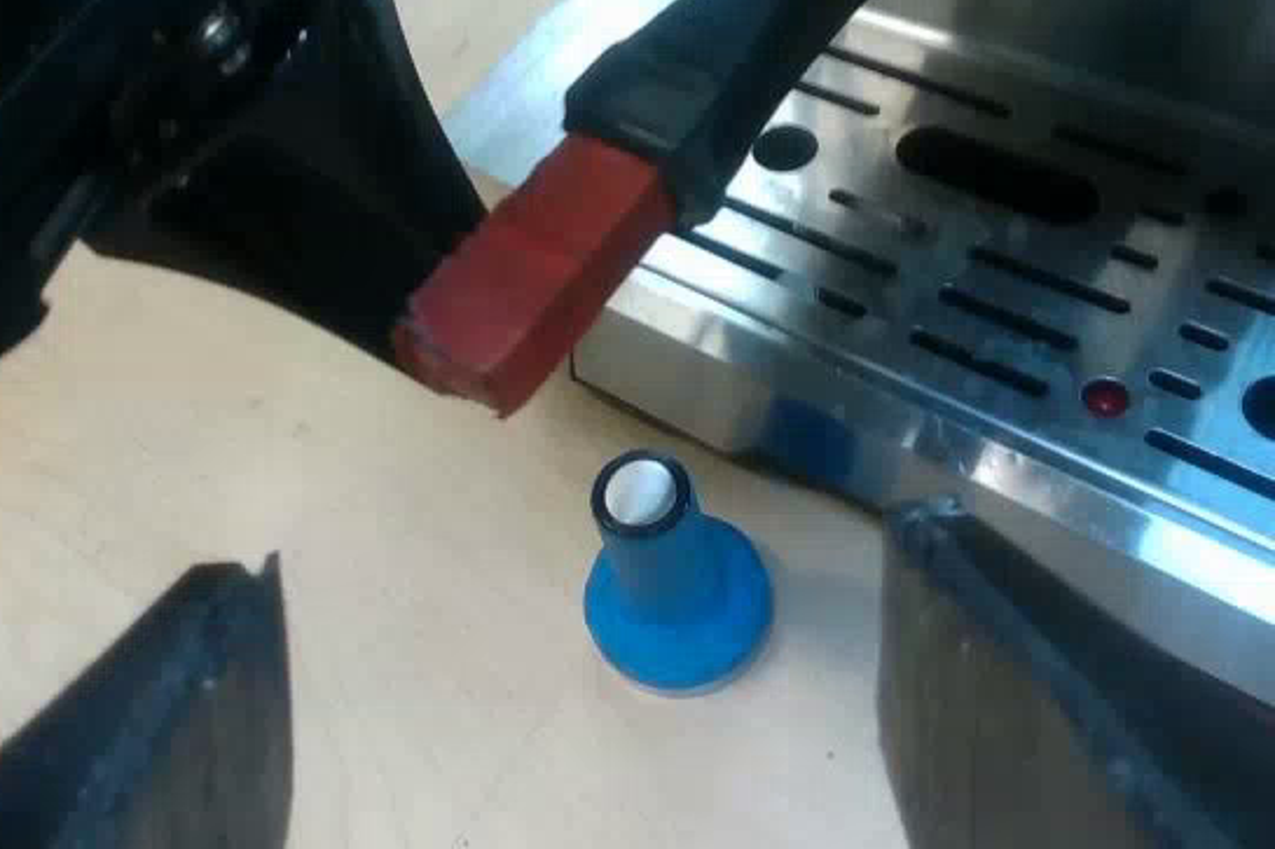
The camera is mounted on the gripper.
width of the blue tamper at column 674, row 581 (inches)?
Approximately 1.9 inches.
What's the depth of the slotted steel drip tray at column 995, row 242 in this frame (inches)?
Approximately 14.9 inches.
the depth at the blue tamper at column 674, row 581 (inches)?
Approximately 13.9 inches.
